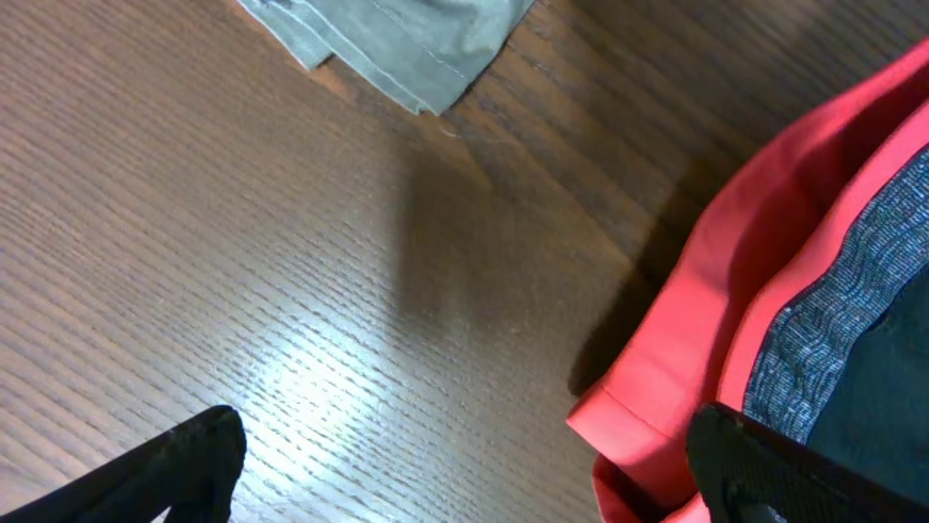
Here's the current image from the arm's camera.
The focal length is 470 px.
Question: How far must the jaws travel forward to reach the level of the dark garment at (868, 433)? Spell it out.
Answer: two inches

Question: Is the dark garment at (868, 433) right of the gripper or left of it?
Answer: right

